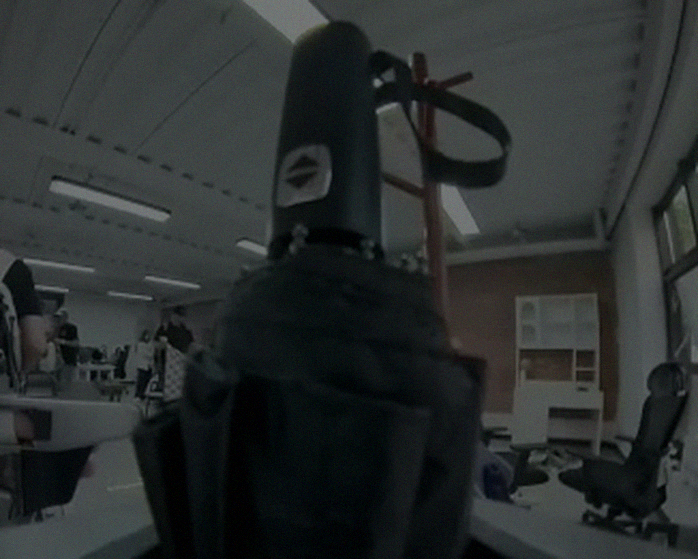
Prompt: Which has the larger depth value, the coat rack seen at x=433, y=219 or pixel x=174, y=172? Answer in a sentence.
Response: Pixel x=174, y=172 is further.

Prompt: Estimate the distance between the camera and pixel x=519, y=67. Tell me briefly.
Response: Estimated at 1.86 m.

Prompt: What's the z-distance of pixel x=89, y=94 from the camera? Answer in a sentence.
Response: It's about 1.88 m away.

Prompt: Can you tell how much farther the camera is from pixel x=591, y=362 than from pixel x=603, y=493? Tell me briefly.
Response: 2.31 m behind.

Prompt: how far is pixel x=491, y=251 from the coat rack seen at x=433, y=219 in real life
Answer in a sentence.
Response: I get 4.46 m.

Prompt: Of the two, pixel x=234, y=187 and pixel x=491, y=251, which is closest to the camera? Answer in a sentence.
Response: I'd say pixel x=234, y=187.

